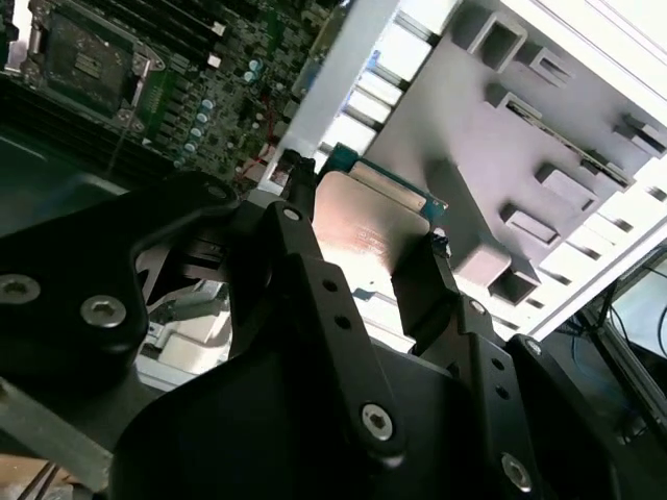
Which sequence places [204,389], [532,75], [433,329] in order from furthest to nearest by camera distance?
[532,75], [433,329], [204,389]

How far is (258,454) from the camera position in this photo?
58mm

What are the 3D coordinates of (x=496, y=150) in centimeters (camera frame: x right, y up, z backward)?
(14.4, 8.5, -36.0)

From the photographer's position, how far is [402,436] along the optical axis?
2.45 inches

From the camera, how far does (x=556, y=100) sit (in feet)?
1.097

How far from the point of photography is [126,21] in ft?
0.975

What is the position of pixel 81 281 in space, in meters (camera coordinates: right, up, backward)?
(-0.040, -0.005, -0.066)

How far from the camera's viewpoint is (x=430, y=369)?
8.9 centimetres

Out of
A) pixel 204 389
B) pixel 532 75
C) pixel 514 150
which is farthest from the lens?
pixel 514 150

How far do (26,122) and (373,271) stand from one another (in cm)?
34.5

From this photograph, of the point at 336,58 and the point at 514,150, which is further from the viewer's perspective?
the point at 514,150

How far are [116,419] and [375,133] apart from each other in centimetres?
33.2

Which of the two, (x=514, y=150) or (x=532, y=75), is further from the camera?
(x=514, y=150)

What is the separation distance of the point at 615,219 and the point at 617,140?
90 mm

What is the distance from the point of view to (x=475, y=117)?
0.345 metres

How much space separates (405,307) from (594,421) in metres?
0.063

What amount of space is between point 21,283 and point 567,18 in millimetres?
372

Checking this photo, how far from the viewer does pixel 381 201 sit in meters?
0.137

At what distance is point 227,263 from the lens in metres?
0.106

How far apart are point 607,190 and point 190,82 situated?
0.375 m

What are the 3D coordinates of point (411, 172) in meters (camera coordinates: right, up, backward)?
(0.072, 0.068, -0.374)

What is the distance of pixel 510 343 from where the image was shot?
111mm

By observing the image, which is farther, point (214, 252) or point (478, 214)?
point (478, 214)
